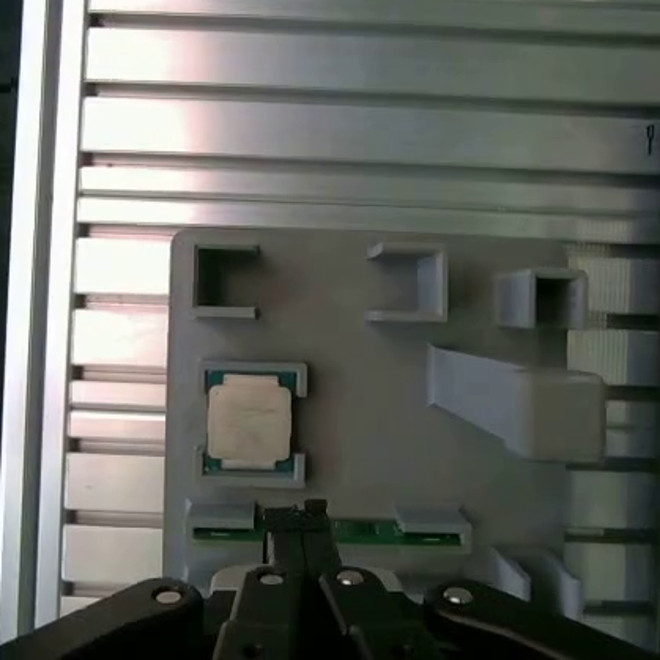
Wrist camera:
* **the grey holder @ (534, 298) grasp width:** 0.04 m.
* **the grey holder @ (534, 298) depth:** 0.31 m.
